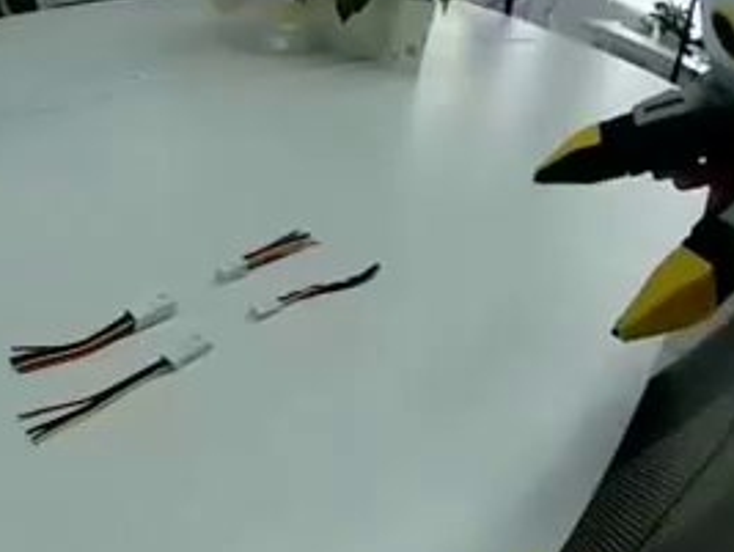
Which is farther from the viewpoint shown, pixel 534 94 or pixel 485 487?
pixel 534 94

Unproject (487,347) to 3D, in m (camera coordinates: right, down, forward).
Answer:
(0.071, 0.040, 0.331)

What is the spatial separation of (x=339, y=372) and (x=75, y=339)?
0.446ft

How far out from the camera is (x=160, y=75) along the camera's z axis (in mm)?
652

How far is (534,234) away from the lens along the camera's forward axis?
0.461 m

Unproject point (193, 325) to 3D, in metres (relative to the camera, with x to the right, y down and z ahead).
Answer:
(-0.090, 0.026, 0.294)

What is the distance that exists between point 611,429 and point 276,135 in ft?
1.259

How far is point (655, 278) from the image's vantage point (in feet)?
0.728

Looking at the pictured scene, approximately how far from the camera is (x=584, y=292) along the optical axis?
0.404 metres

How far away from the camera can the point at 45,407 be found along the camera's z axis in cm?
22.6

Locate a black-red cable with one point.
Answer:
[92, 344]

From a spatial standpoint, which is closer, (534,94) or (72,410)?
(72,410)

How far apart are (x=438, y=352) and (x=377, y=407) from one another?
0.059 m

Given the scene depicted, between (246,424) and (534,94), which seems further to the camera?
(534,94)

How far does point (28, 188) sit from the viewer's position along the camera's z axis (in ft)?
1.252

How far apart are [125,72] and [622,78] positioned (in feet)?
3.859

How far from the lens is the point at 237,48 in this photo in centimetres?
80.8

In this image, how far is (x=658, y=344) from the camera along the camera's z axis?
1.223 ft
